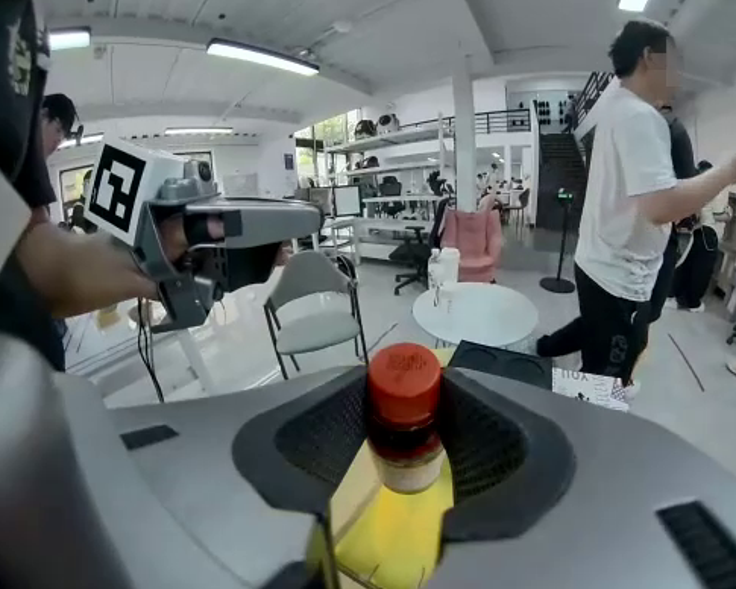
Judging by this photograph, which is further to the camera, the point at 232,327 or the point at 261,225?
the point at 232,327

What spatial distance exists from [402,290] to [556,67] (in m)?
3.331

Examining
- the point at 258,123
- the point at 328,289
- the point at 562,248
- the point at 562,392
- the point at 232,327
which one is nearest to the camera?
the point at 562,392

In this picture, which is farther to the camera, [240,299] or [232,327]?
[240,299]

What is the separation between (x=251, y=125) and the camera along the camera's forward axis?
4.150 m

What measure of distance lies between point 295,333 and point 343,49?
3096 mm

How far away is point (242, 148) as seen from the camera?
16.161 ft

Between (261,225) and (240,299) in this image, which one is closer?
(261,225)

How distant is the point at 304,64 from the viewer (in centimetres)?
170.6

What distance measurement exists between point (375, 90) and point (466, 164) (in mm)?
2062

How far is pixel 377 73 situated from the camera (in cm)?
246.0

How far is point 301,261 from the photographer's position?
1449mm

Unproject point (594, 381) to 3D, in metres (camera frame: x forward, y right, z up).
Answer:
(0.339, 0.455, -0.206)

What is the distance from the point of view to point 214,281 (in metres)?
0.188

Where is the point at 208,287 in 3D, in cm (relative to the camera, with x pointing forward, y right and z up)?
(18.2, -13.5, 0.2)

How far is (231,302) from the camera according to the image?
301.4 cm

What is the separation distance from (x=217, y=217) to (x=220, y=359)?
7.513 feet

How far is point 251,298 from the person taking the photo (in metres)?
3.061

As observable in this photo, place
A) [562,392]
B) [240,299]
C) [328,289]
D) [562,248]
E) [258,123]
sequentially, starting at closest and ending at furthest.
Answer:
[562,392], [328,289], [562,248], [240,299], [258,123]

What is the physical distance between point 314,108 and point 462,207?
142.04 inches

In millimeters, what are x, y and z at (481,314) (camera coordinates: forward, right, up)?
(815, 429, -88)

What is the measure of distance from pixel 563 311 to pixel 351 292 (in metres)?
1.947

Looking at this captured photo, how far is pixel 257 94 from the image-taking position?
282.8 centimetres
